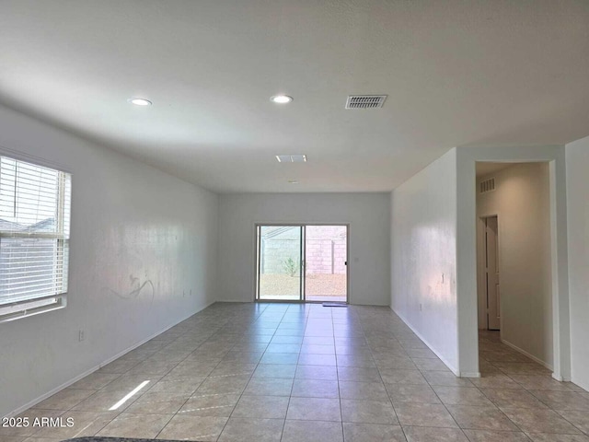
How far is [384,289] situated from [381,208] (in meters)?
1.90

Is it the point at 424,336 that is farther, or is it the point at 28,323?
the point at 424,336

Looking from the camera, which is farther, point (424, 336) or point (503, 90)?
point (424, 336)

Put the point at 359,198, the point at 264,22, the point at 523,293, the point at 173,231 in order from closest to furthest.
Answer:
the point at 264,22, the point at 523,293, the point at 173,231, the point at 359,198

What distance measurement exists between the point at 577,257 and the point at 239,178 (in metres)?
4.85

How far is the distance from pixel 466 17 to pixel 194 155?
11.6ft

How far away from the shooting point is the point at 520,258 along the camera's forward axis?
4.81m

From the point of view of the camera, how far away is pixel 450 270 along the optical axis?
13.8 feet

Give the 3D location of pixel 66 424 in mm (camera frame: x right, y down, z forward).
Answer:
(-1798, 1602, 2797)

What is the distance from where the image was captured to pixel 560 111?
2.86 meters

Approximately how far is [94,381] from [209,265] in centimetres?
445

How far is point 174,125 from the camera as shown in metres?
3.32

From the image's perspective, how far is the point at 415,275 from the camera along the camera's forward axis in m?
5.88

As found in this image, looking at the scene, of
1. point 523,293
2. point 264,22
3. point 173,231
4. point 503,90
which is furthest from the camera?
point 173,231

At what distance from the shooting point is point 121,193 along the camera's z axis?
4465 millimetres

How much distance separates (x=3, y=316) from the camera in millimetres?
2861

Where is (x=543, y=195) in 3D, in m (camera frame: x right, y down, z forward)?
(2.99, -0.30, 4.26)

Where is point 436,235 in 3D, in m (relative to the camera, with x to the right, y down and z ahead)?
(1.90, 0.19, 4.72)

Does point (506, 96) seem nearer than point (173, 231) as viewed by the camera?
Yes

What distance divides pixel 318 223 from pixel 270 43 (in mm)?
6712

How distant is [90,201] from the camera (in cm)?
389

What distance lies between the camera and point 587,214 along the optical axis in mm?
3561

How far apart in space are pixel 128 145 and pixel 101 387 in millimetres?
2577
